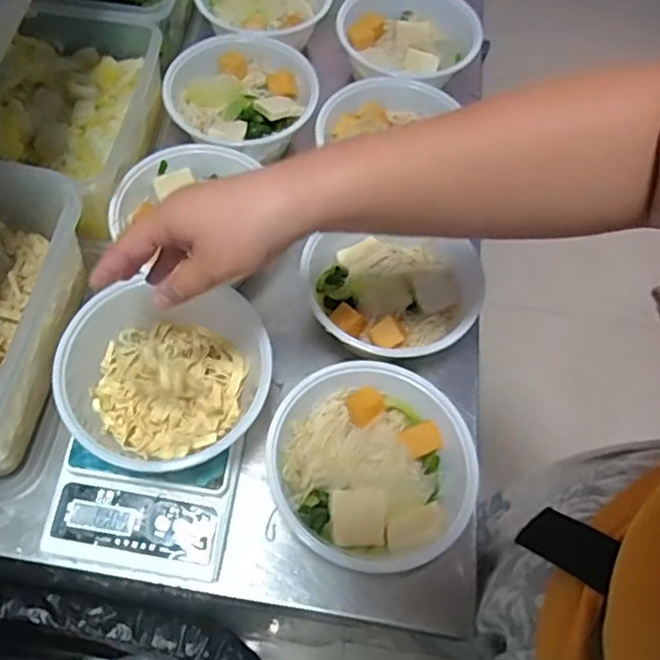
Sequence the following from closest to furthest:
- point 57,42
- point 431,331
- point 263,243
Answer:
point 263,243 < point 431,331 < point 57,42

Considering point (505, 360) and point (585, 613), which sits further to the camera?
point (505, 360)

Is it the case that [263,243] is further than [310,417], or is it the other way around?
[310,417]

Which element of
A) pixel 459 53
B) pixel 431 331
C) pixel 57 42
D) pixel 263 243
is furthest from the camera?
pixel 459 53

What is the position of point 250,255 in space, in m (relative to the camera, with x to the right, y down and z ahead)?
(-0.048, -0.045, 0.382)

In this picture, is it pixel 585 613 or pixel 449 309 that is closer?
pixel 585 613

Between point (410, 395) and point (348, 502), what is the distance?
10.5 cm

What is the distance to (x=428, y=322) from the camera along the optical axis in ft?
1.99

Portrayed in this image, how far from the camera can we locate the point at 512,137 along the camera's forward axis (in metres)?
0.38

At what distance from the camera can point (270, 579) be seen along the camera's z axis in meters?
0.54

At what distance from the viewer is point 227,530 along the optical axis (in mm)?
535

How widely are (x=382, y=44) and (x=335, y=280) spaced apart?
1.105 feet

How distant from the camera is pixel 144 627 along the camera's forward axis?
764mm

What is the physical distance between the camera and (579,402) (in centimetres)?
175.4

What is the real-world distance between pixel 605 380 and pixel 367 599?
134.7 centimetres

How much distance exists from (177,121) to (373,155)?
0.36m

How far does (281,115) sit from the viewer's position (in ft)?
2.32

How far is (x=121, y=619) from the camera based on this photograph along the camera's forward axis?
75.9 centimetres

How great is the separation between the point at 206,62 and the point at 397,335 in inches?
15.56

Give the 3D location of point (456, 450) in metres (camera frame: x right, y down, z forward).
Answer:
(0.105, 0.101, 0.557)

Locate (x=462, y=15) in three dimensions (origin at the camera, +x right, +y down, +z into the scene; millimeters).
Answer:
(158, -380, 796)

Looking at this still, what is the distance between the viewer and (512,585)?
0.46m

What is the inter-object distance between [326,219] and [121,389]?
0.25 m
